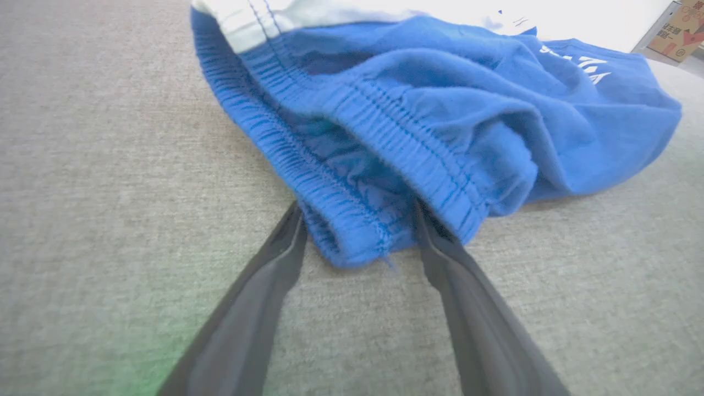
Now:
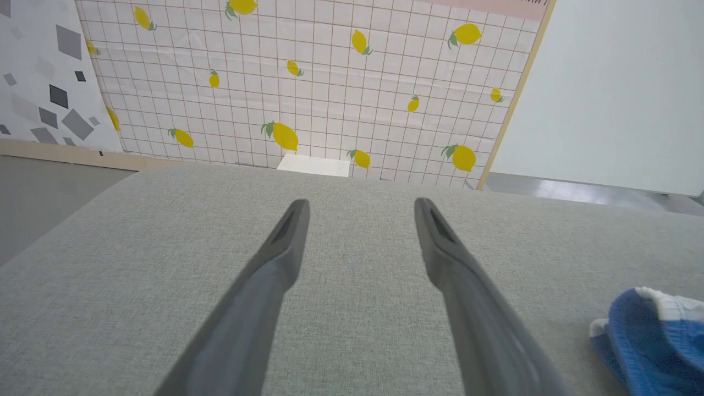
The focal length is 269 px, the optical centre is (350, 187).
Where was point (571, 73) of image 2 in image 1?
out of view
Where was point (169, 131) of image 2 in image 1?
out of view
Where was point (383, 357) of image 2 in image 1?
[188, 208]
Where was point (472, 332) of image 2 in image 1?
on the gripper
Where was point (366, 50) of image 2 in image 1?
out of view
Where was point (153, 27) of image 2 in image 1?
out of view
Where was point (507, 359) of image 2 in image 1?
on the gripper
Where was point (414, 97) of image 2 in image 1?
out of view
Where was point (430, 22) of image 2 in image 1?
out of view
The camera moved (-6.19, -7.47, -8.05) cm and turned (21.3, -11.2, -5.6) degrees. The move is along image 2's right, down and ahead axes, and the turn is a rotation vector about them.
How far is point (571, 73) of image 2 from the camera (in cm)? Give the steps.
Same point in image 1: out of view, so can't triangulate
Estimated depth: about 88.5 cm
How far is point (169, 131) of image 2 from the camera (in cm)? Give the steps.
Same point in image 1: out of view, so can't triangulate
Estimated depth: about 87.2 cm
